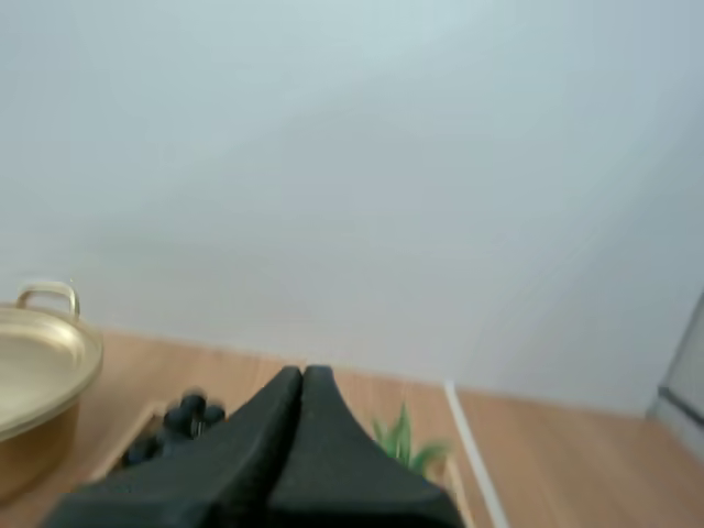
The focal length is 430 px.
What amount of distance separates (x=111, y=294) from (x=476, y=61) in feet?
1.528

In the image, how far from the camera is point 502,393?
524mm

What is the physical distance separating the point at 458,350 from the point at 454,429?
0.099 m

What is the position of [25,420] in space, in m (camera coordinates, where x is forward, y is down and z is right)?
(0.250, 0.091, -0.195)

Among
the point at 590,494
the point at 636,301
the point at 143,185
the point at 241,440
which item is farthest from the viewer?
the point at 636,301

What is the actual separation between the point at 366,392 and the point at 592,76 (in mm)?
400

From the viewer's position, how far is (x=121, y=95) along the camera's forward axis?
41.7cm

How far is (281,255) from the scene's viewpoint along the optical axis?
0.471 metres

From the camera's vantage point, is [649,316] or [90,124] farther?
[649,316]

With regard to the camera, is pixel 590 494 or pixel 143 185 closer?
pixel 590 494

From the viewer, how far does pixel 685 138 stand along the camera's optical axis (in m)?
0.438

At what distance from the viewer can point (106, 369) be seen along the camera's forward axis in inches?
16.80

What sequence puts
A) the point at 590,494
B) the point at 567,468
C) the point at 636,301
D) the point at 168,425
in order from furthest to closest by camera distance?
1. the point at 636,301
2. the point at 567,468
3. the point at 590,494
4. the point at 168,425

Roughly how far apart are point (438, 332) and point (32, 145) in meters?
0.478

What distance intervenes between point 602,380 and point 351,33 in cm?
48.9

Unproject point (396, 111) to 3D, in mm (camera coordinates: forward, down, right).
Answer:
(426, -157, 42)

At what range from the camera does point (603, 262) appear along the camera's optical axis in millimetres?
477

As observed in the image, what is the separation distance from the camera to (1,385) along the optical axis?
0.899 ft

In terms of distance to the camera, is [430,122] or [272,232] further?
[272,232]

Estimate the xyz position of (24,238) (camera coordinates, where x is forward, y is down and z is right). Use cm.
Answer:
(46.4, -3.3, -36.3)

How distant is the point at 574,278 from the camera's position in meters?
0.483

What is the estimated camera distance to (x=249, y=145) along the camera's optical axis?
433 millimetres

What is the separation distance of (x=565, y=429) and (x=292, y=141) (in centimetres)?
43.4
